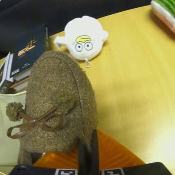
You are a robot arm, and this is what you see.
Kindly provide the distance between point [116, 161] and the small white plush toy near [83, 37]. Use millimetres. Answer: ~453 mm
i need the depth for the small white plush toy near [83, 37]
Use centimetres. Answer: I'd estimate 46.0 cm.
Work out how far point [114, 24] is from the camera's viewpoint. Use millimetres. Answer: About 598 mm.
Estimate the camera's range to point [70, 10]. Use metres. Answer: Roughly 0.659 m from the viewpoint.
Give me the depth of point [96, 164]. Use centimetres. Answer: The depth is 8.3 cm.
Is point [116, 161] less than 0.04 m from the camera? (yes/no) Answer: No.
